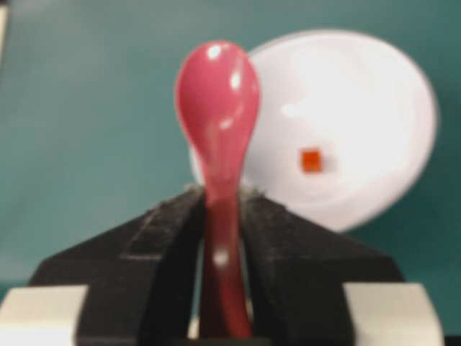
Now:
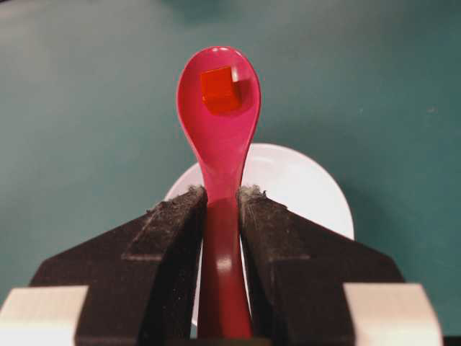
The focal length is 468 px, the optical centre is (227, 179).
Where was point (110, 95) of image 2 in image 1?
[143, 40]
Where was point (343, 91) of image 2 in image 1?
out of view
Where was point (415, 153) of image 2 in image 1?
out of view
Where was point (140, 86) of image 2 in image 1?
[173, 27]
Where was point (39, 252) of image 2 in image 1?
[76, 197]
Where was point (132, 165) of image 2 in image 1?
[170, 100]
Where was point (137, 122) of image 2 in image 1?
[172, 59]
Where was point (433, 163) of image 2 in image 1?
out of view
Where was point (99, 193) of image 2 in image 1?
[136, 132]
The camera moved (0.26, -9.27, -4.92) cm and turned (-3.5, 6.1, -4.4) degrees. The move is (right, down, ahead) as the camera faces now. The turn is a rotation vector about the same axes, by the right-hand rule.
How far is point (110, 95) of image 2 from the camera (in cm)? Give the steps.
In image 1: (143, 40)
Lens distortion: small
Corrected for the turn = (143, 40) rotated by (3.5, -6.1, 4.4) degrees = (101, -4)
Disparity in y = -4 - 95 = -99 px
Pixels from centre = -4 - 179 = -183 px
Depth = (focal length × move down - pixels from centre × move ahead) / disparity = (468 × (-9.27) - (-183) × (-4.92)) / (-99) = (-4338.36 - 900.36) / (-99) = -5238.72 / (-99) = 52.9 cm
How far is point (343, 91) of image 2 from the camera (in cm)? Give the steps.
In image 1: out of view, so can't triangulate
Depth by eye ≈ 46.1 cm
